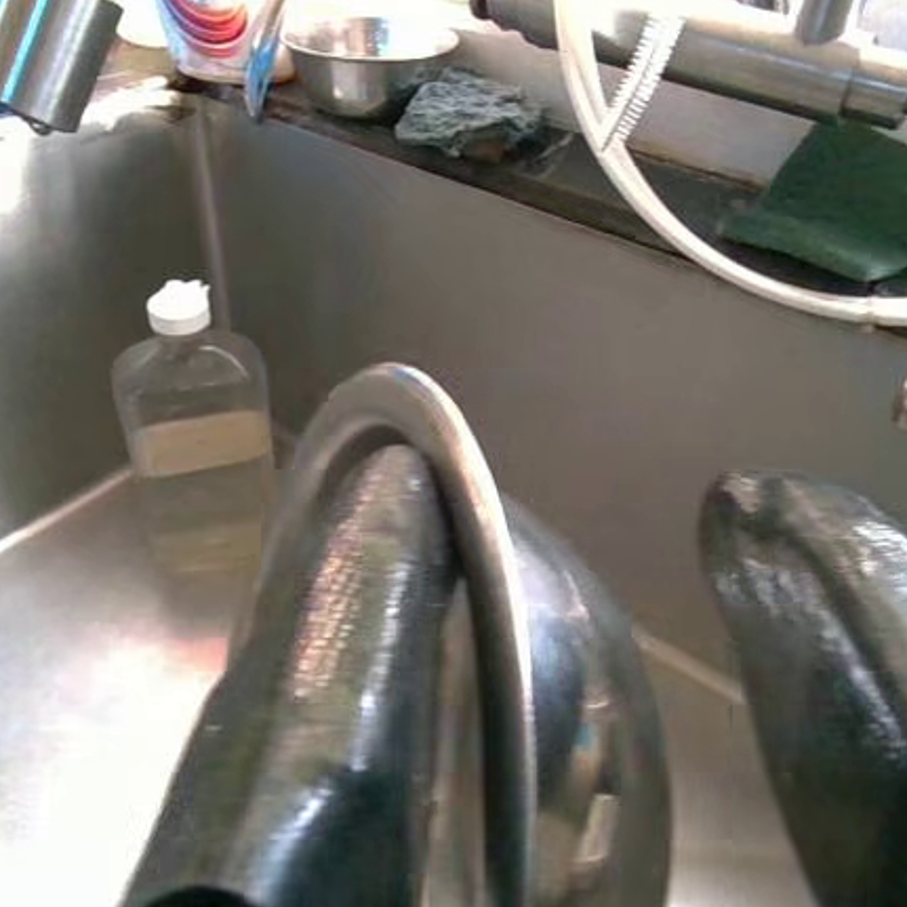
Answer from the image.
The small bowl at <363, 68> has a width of 7 centimetres.
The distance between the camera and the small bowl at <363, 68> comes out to 40 centimetres.
